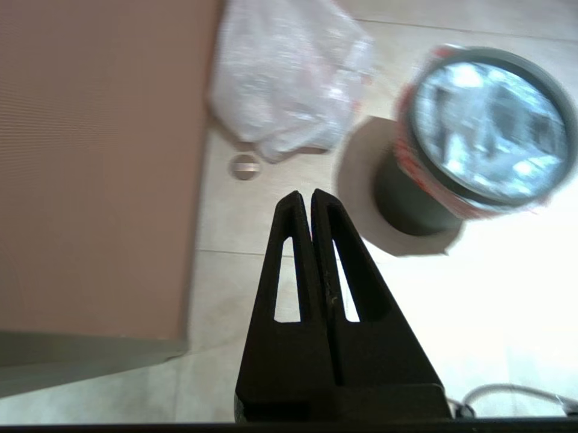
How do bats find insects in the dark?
Many bats use echolocation, making high-pitched calls and listening for the echoes.
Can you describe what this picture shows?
A black two-fingered gripper points down over a pale tiled floor, with a large brown surface on the left, a crumpled plastic bag at the top and a dark round container on the right.
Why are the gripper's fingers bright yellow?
They aren't yellow; they're black.
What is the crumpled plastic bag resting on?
The crumpled bag is resting on the pale tiled floor.
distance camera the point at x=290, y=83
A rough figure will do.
30 inches
